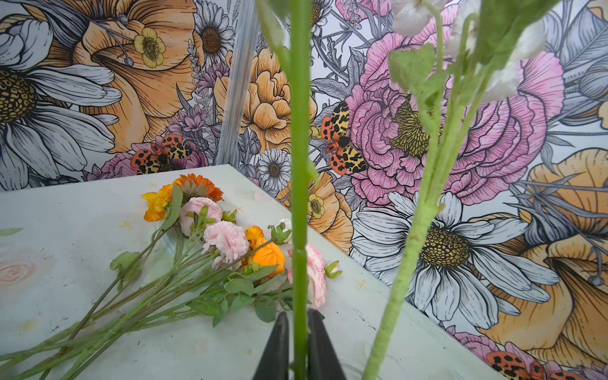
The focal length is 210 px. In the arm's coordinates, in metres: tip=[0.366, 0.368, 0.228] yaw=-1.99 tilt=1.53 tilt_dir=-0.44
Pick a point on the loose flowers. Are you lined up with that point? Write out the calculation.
Loose flowers: at (226, 243)
Spot straight below the gripper: below the image
Gap right in the image ≈ -0.061 m
Gap up in the image ≈ 0.209 m
Image right, in the arm's axes = (cos(yaw), sin(yaw)) = (cos(-1.99), sin(-1.99)) = (-0.407, -0.913)
Image up, in the arm's axes = (-sin(yaw), cos(yaw)) = (0.913, -0.407)
Move = gap right × image right + gap up × image up = -0.061 × (-0.407, -0.913) + 0.209 × (0.913, -0.407) = (0.216, -0.029) m
Target = tip + move = (0.366, 0.368) + (0.216, -0.029) = (0.582, 0.339) m
Length of the move = √(0.216² + (-0.029)²) = 0.218 m
Lined up (within 0.02 m)? 0.218 ≥ 0.02, so no
